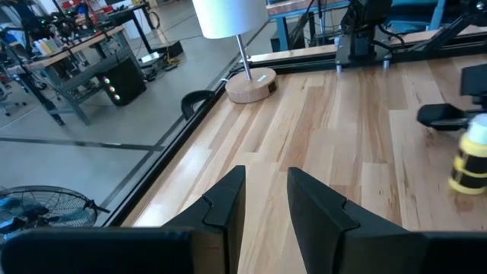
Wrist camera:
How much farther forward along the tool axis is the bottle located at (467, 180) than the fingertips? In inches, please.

6.2 inches

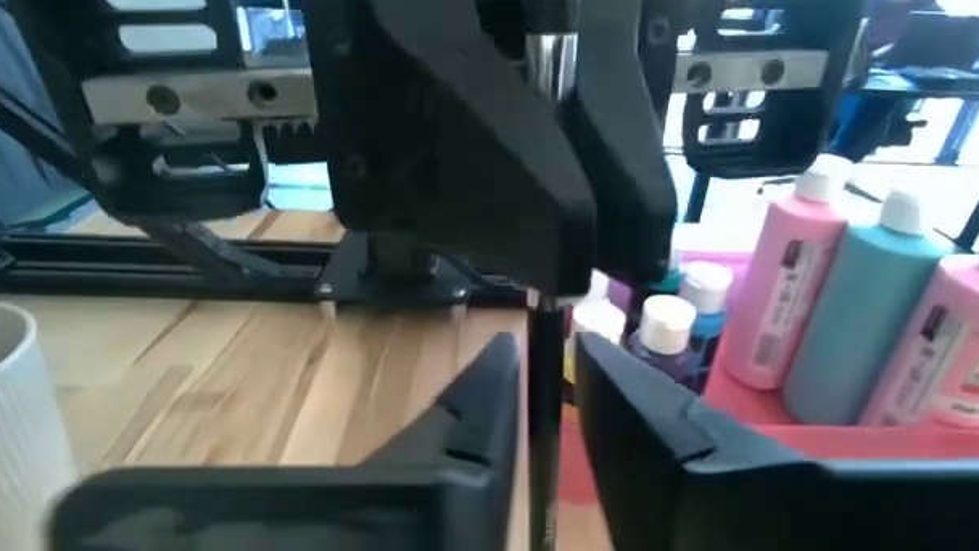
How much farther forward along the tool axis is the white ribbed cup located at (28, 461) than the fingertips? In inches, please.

3.5 inches

